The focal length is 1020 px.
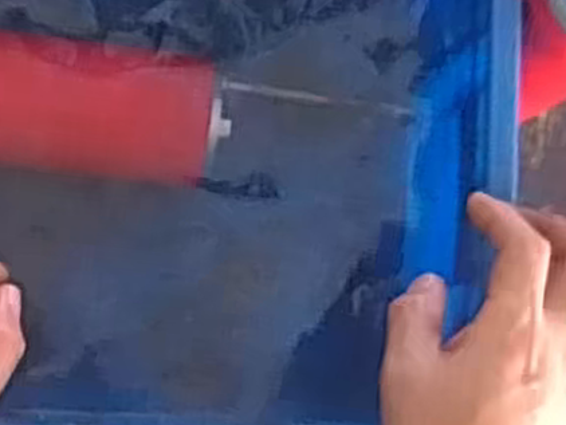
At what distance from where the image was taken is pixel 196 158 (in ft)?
1.918

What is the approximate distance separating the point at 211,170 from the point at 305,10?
102 millimetres

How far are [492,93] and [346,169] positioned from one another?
0.296ft

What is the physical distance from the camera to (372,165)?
58.7 cm

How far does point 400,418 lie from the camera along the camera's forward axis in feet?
1.527

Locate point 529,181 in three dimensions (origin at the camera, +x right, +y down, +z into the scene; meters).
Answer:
(0.162, -0.020, 0.692)

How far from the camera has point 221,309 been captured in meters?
0.551

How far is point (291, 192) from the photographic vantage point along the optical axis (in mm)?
573

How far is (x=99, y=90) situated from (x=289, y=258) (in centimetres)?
14.3

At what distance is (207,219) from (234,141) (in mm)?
46

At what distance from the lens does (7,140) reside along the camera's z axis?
0.566m

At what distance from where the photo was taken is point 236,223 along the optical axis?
22.22 inches

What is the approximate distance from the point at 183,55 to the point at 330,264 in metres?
0.144

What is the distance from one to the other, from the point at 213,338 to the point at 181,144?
0.381 feet

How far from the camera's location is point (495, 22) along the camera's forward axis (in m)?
0.546

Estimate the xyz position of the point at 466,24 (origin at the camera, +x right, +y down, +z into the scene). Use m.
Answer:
(0.100, -0.104, 0.577)

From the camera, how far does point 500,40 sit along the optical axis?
0.544m

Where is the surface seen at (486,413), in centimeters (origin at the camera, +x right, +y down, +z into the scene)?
(8.8, 8.8, 44.9)
